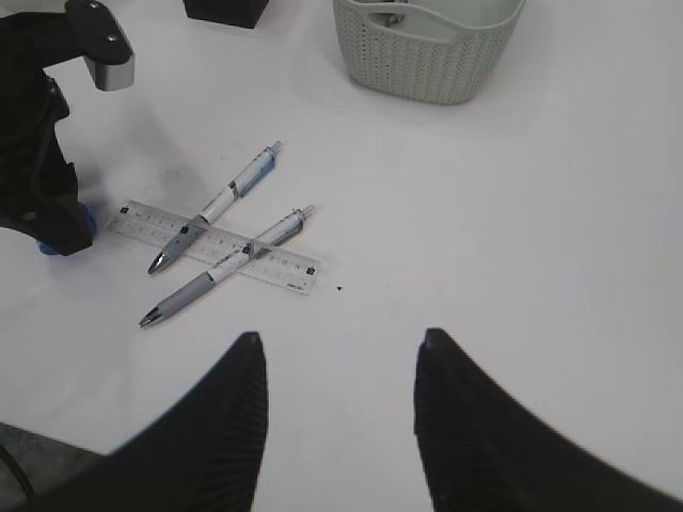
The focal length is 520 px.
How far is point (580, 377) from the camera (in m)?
0.344
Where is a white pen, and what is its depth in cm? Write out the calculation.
Location: (261, 165)
Endpoints: (148, 273), (281, 147)
Size in the image = √((281 − 148)² + (273 − 147)²) = 183 px
Real size ≈ 14.9 cm
Depth = focal length × real size ÷ size in the image = 520 × 14.9 ÷ 183 = 42.3 cm
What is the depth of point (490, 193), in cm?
42.1
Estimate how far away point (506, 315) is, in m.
0.366
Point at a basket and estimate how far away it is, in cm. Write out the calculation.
Location: (425, 50)
Endpoints: (342, 52), (503, 52)
Size in the image = 503 − 342 = 161 px
Real size ≈ 13.4 cm
Depth = focal length × real size ÷ size in the image = 520 × 13.4 ÷ 161 = 43.3 cm
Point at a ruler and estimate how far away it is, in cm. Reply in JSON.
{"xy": [153, 226], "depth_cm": 39.0}
